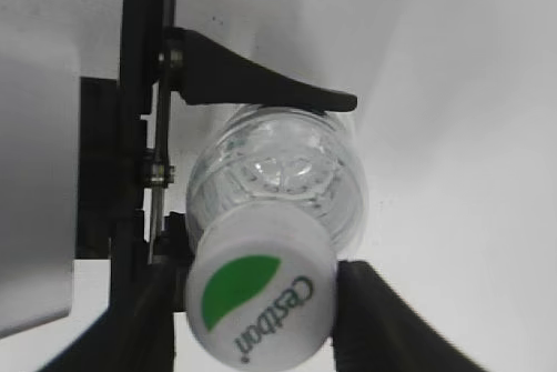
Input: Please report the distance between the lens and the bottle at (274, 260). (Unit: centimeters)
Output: 11 centimeters.
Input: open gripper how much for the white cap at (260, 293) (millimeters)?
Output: 30 millimeters.
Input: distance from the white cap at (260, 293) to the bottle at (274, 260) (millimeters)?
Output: 8 millimeters.
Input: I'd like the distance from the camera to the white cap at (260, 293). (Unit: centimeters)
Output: 11 centimeters.
